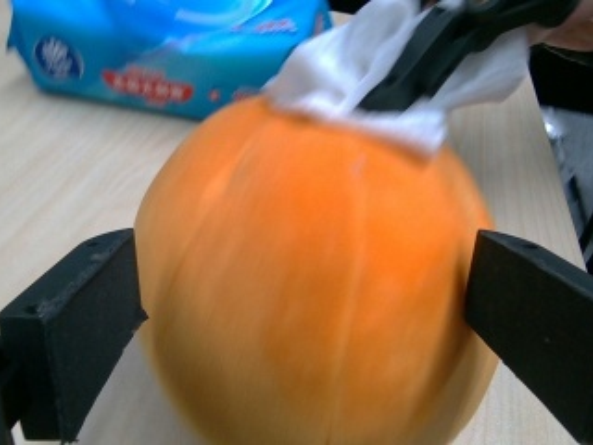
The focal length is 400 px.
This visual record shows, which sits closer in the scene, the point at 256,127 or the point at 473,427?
the point at 256,127

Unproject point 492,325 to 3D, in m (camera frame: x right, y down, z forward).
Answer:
(0.042, 0.022, 0.090)

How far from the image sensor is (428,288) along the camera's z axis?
0.090 meters

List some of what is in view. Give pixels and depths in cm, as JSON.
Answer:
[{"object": "pumpkin", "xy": [310, 279], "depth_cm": 9.4}]

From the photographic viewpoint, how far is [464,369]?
3.83 inches

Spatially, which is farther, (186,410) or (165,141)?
(165,141)

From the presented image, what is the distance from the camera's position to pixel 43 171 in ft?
0.734

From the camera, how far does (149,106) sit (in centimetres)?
26.3

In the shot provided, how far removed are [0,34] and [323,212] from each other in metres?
0.386

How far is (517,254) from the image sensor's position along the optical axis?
8.3 centimetres

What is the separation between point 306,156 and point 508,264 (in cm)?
5.3

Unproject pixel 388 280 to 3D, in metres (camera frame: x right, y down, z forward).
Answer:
(0.021, 0.013, 0.093)

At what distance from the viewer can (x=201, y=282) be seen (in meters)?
0.087

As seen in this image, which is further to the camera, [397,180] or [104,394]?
[104,394]

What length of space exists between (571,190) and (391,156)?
147.1cm

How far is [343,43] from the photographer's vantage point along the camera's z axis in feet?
0.398

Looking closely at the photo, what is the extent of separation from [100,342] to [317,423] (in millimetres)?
52

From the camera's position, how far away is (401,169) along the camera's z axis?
0.114m
